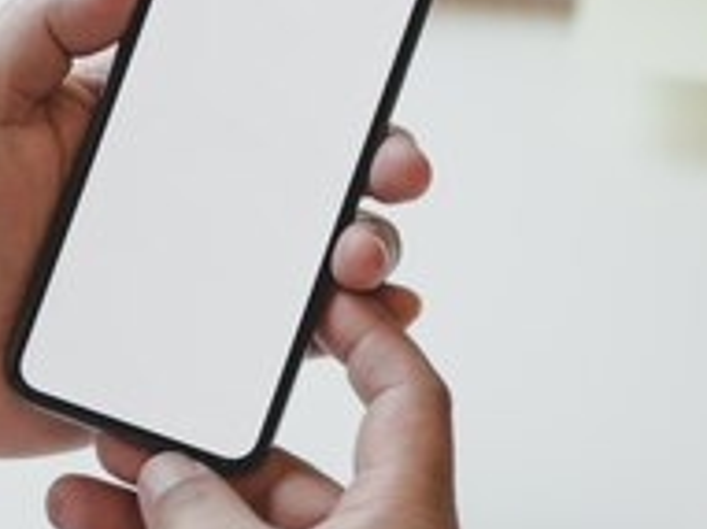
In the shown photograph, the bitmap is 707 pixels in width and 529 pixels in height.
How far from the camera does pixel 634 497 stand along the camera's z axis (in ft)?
2.98

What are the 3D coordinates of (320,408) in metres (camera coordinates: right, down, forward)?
(-0.01, 0.05, 0.94)

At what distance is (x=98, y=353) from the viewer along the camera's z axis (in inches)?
34.0

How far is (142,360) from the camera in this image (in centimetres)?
86

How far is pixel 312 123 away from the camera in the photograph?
87 cm

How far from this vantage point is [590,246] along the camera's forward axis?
1001 mm

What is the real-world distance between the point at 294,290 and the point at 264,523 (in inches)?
3.3

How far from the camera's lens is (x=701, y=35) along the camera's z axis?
1.06m

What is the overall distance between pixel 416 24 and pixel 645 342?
170 millimetres

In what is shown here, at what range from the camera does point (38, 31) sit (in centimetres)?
86

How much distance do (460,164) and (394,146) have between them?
18 centimetres

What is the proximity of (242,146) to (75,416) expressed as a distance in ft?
0.34

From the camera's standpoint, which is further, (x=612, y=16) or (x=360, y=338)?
(x=612, y=16)

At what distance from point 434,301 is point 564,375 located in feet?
0.20

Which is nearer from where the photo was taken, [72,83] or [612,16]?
[72,83]

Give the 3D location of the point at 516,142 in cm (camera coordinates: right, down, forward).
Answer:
(6, -5, 104)

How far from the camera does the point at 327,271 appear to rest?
0.86m

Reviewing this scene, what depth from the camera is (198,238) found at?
86cm

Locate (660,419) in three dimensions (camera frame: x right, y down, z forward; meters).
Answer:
(0.11, 0.05, 0.93)

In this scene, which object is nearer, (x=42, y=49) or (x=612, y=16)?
(x=42, y=49)

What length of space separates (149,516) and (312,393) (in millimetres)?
130
